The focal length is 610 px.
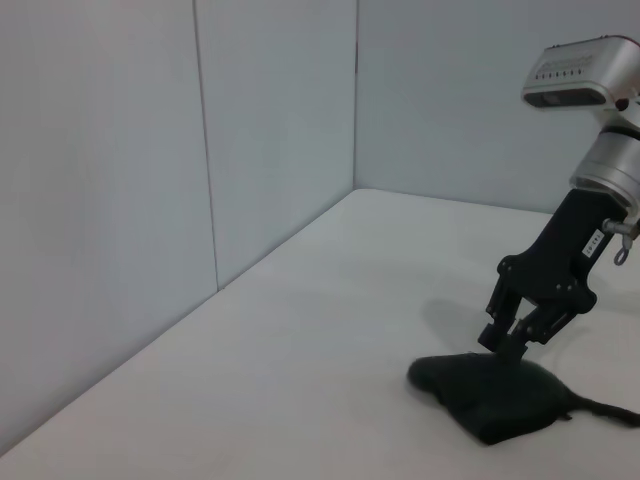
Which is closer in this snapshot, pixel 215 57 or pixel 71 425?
pixel 71 425

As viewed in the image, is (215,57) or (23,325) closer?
(23,325)

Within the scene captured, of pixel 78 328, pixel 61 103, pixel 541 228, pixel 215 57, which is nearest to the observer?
pixel 61 103

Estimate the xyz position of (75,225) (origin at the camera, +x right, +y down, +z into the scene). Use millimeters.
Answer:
(-184, -13, 474)

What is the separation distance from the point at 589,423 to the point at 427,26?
0.569 meters

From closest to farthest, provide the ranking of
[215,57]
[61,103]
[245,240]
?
[61,103], [215,57], [245,240]

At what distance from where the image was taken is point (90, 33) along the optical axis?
1.470 ft

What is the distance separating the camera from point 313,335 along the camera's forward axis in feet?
1.950

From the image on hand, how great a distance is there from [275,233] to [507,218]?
0.338 meters

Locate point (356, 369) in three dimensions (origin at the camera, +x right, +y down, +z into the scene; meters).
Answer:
(0.038, 0.113, 0.544)

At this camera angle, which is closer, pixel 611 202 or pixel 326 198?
pixel 611 202

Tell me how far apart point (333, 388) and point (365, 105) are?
20.66 inches

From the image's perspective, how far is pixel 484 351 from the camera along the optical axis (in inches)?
22.41

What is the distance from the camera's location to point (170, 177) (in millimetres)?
562

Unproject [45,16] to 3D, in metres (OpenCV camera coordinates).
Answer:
(-0.179, -0.152, 0.411)

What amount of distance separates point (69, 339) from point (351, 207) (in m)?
0.504

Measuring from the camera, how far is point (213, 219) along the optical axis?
63.9cm

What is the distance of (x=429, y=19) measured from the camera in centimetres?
83.5

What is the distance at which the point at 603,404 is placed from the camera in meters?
0.497

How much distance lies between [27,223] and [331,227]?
0.466 metres

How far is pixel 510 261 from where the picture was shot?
495mm

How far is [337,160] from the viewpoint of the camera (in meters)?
0.901

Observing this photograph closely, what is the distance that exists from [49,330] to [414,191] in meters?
0.618
